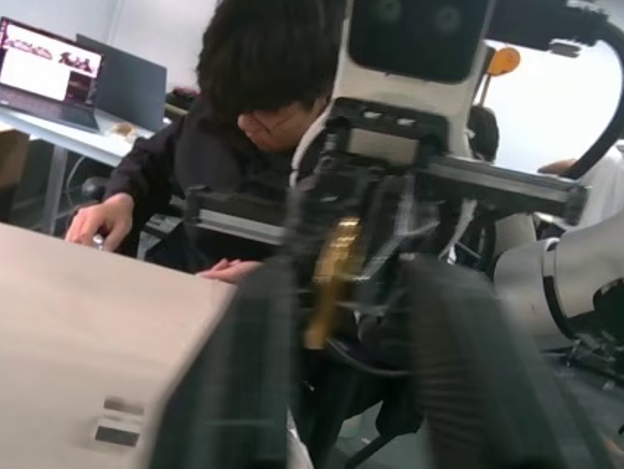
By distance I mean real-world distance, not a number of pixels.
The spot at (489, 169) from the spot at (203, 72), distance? Between the spot at (489, 169) and the spot at (203, 72), the distance is 745 mm.
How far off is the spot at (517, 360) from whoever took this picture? The scene depth at the spot at (517, 360) is 70 mm.
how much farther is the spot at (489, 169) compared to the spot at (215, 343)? The offset in depth of the spot at (489, 169) relative to the spot at (215, 343) is 101 mm.
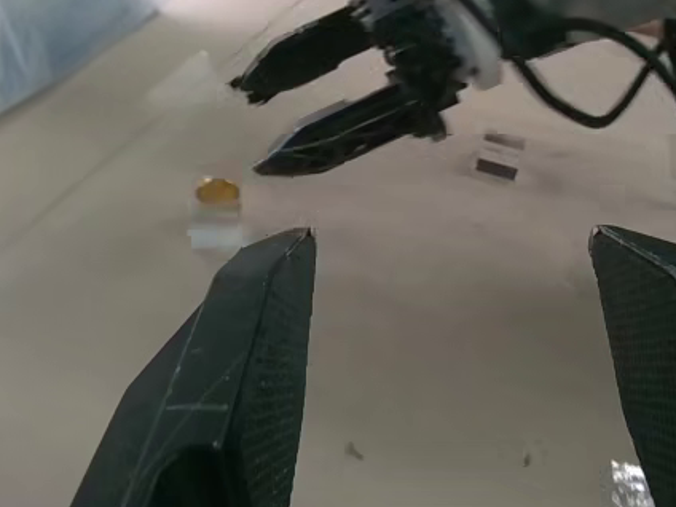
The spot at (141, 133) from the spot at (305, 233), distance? Between the spot at (141, 133) and the spot at (305, 233), the distance is 340 mm.
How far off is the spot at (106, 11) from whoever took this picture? The scene depth at the spot at (106, 11) is 461 mm.
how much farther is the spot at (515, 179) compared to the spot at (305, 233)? The offset in depth of the spot at (515, 179) relative to the spot at (305, 233) is 294 mm.
